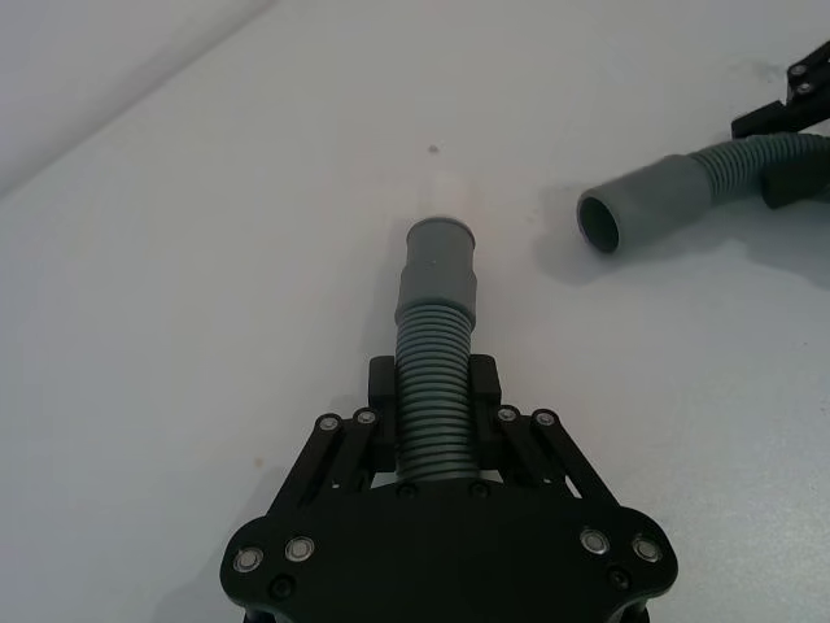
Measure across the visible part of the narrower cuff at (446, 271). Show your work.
True size ≈ 2.2 cm
Edges: (402, 271), (472, 271)
Apparent size = 472 − 402 = 70 px
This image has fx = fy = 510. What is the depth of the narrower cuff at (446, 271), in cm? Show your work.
Distance from the camera = focal length × true size / apparent size = 510 × 2.2 / 70 = 16.0 cm
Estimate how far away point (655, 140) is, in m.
0.230
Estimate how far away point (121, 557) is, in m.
0.115
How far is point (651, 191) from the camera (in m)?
0.164
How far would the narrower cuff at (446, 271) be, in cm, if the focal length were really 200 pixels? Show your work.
Distance from the camera = focal length × true size / apparent size = 200 × 2.2 / 70 = 6.3 cm
